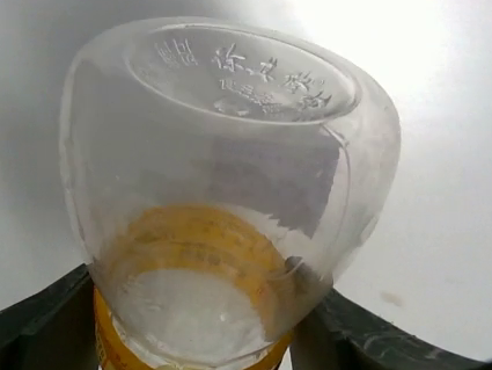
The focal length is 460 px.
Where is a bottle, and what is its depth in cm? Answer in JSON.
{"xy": [230, 151], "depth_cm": 18.8}
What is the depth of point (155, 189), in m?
0.193
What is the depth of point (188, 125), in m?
0.184
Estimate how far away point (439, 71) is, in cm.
17.2
